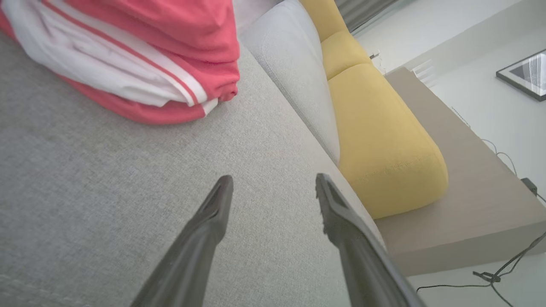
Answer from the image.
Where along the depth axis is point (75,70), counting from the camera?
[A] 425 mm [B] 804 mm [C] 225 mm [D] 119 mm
[D] 119 mm
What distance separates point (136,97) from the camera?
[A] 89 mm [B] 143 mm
[B] 143 mm
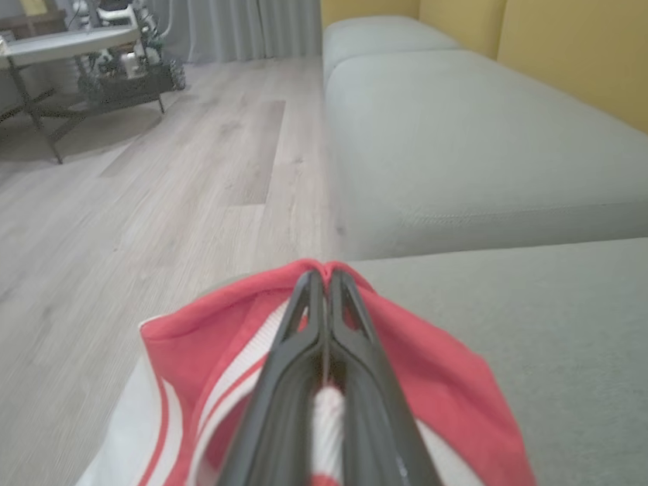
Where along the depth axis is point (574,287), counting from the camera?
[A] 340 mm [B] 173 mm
[A] 340 mm
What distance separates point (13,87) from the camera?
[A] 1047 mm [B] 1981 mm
[B] 1981 mm
